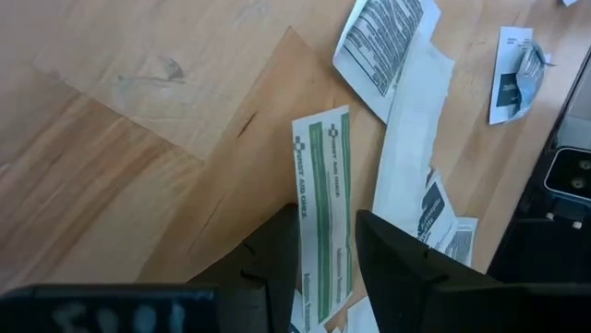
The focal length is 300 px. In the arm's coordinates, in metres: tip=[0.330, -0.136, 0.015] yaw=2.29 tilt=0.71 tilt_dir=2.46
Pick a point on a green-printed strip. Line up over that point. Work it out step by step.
Green-printed strip: pixel (323, 226)
Going straight down, the gripper lands at: (320, 219)
Gap right in the picture ~ 0.002 m
Gap up in the picture ~ -0.003 m
Picture right, in the arm's axes = (cos(yaw), sin(yaw)) = (cos(2.29), sin(2.29)) = (-0.659, 0.752)
Picture up, in the arm's axes = (-sin(yaw), cos(yaw)) = (-0.752, -0.659)
Move = gap right * picture right + gap up * picture up = 0.002 * (-0.659, 0.752) + (-0.003) * (-0.752, -0.659) = (0.001, 0.003) m
Goal = tip + move = (0.330, -0.136) + (0.001, 0.003) = (0.331, -0.133) m
Distance to move = sqrt(0.001**2 + 0.003**2) = 0.003 m
Lined up before the move (within 0.02 m)? 0.003 < 0.02, so yes
